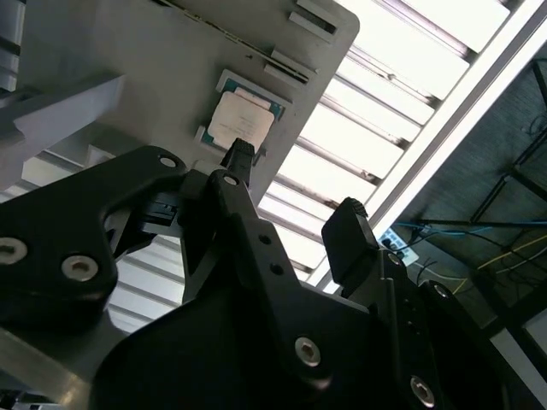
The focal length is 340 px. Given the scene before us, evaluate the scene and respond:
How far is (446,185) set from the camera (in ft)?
4.044

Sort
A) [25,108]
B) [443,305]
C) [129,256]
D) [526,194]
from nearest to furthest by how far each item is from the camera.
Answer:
[443,305] → [25,108] → [129,256] → [526,194]

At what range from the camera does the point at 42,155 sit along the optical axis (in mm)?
302

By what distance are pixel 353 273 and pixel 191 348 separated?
0.082 m

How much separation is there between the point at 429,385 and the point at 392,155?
0.250 meters

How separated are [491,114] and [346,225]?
3.995ft

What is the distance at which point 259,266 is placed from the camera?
0.261ft

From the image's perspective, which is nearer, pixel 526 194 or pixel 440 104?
pixel 440 104

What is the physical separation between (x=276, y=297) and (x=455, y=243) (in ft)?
4.712

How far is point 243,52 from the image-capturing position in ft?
0.820

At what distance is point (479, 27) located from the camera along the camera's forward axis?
24.5 cm

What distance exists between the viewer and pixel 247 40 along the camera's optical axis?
0.807ft

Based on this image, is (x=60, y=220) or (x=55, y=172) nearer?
(x=60, y=220)

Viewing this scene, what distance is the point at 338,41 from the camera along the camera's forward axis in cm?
24.5

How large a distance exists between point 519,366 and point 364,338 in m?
1.774

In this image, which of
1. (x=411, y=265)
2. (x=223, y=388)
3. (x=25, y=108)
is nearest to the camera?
(x=223, y=388)

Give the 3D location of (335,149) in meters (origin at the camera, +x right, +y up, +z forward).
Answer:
(0.055, 0.046, 0.293)

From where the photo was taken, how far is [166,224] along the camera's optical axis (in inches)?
4.50

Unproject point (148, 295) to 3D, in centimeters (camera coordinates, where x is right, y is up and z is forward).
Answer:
(-14.1, -10.6, 38.5)

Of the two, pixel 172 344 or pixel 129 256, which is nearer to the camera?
pixel 172 344

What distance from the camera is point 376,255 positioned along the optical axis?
0.124 meters

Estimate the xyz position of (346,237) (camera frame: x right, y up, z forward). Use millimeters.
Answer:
(32, -15, 144)
